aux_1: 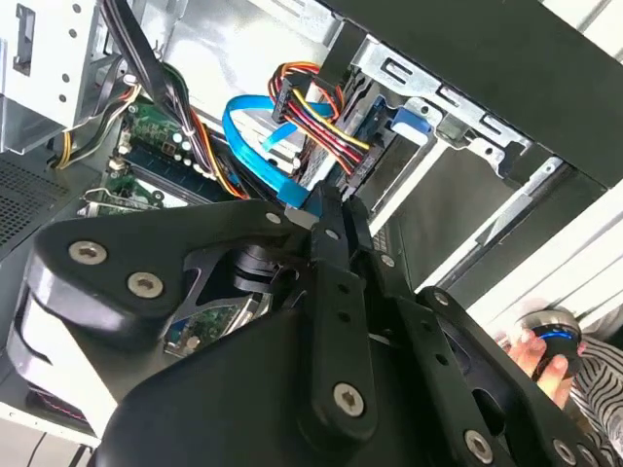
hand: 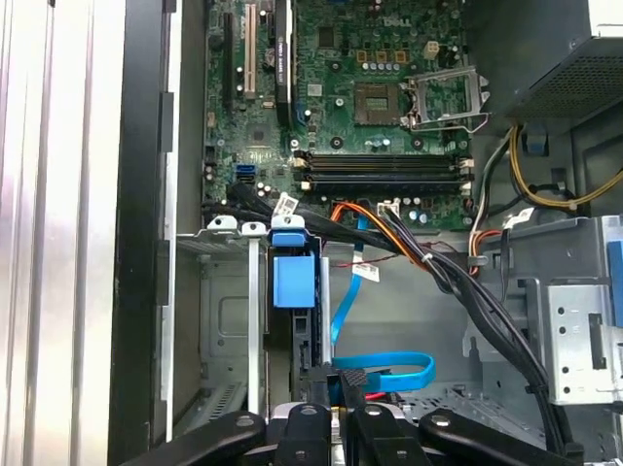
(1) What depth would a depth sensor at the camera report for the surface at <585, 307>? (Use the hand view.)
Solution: Approximately 199mm
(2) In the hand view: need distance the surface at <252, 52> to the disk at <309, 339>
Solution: Approximately 268mm
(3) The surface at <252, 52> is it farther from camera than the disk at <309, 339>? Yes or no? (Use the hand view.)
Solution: Yes
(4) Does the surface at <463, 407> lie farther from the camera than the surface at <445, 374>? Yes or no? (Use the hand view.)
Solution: No
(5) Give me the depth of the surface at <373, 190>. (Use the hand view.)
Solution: Approximately 336mm
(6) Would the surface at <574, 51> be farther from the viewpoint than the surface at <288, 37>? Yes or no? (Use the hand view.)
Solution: No
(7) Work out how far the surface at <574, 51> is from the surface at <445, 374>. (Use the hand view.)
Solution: Approximately 271mm
